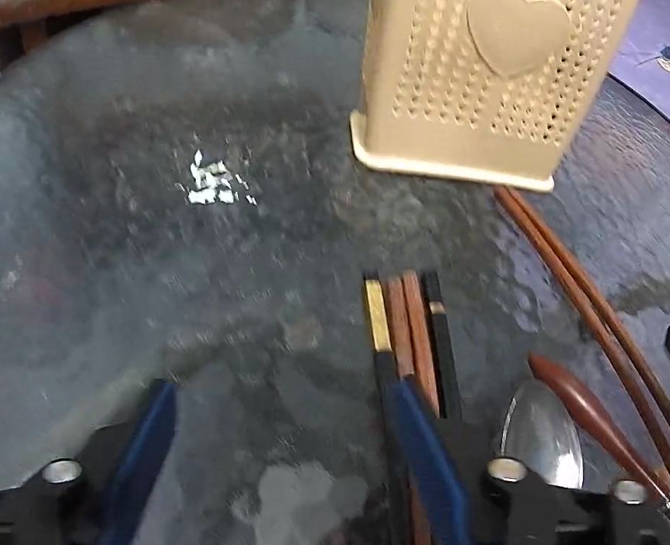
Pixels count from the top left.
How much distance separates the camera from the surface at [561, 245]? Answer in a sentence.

The distance from the camera to the surface at [561, 245] is 226mm.

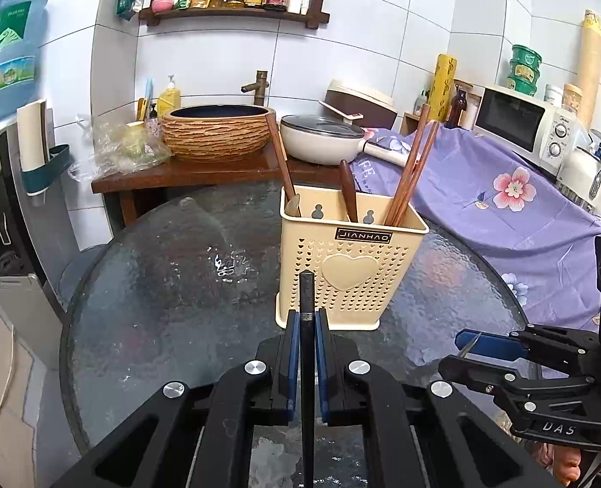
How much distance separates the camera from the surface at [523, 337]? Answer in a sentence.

The distance from the camera to the surface at [523, 337] is 134mm.

